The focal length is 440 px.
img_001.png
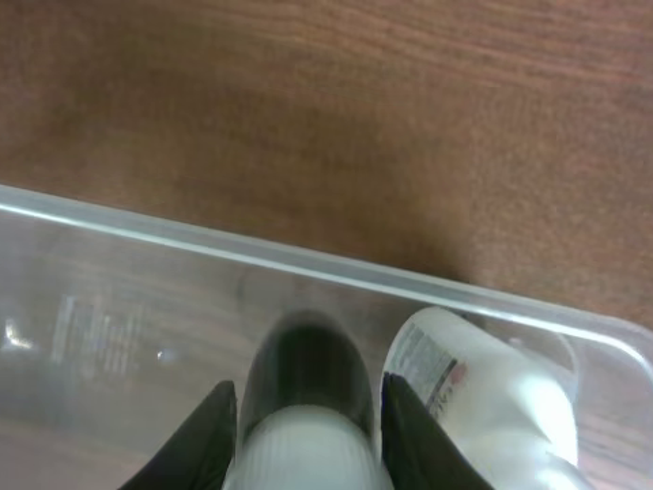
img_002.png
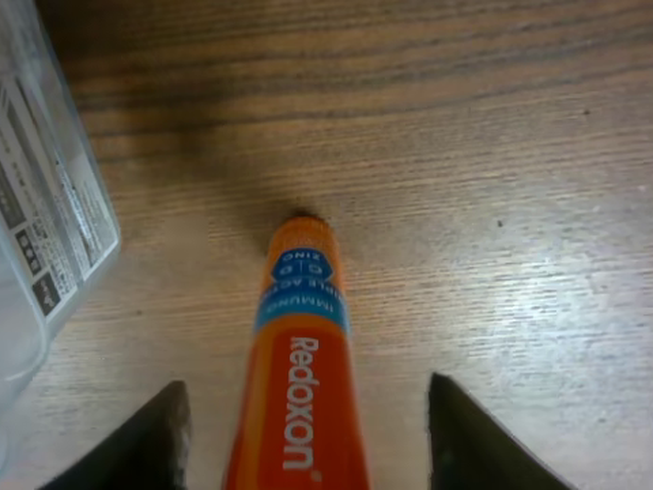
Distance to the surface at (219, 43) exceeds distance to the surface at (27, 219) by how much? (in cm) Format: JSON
{"answer_cm": 3.6}
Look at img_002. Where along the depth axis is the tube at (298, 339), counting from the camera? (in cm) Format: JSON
{"answer_cm": 10.6}
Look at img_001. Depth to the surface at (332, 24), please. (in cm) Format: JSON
{"answer_cm": 21.0}
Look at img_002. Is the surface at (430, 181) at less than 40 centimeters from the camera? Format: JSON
{"answer": true}
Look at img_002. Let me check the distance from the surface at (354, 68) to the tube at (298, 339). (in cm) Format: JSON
{"answer_cm": 9.6}
